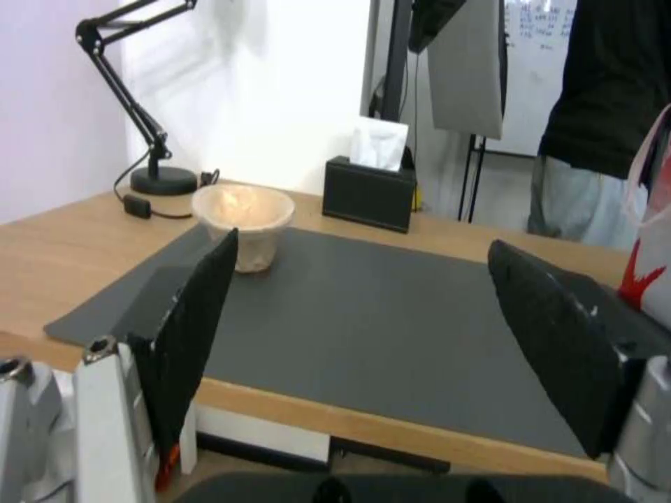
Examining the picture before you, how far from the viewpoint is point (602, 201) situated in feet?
3.87

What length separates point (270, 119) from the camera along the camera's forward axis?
92.5 centimetres

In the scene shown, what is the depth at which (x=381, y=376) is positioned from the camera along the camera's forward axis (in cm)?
35.8

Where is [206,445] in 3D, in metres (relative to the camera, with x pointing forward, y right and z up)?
(1.267, -0.477, -0.539)

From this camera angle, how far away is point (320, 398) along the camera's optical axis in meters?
0.33

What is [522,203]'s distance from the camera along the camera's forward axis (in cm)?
285.8

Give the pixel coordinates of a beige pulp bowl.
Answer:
(244, 221)

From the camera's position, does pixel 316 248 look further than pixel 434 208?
No

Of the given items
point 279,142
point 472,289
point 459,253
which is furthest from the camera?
point 279,142

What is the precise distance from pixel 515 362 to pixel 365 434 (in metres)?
0.21

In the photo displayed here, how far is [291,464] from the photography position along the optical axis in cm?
124.1

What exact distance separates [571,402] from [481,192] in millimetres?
3093

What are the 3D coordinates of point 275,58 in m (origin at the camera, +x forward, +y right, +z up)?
(0.889, -0.154, 0.385)

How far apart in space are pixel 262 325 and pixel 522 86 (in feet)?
9.11

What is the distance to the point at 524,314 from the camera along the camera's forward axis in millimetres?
108

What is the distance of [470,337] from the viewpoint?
43.8cm

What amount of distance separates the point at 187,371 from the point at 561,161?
1507 millimetres

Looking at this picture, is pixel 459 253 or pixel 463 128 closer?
pixel 459 253
